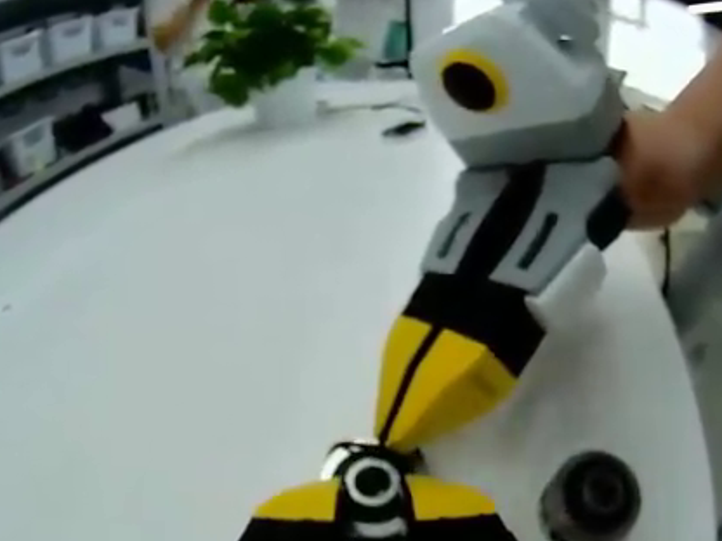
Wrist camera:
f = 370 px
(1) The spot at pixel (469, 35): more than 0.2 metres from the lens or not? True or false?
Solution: false
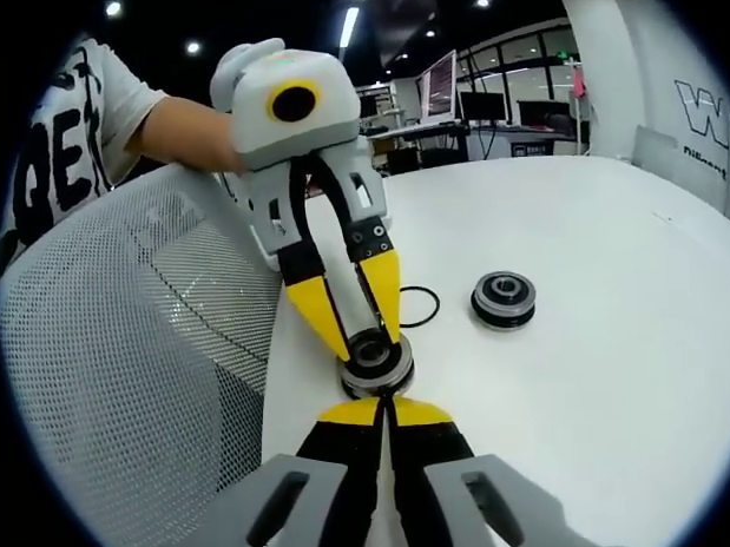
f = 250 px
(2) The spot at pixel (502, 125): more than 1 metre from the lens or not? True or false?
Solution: true
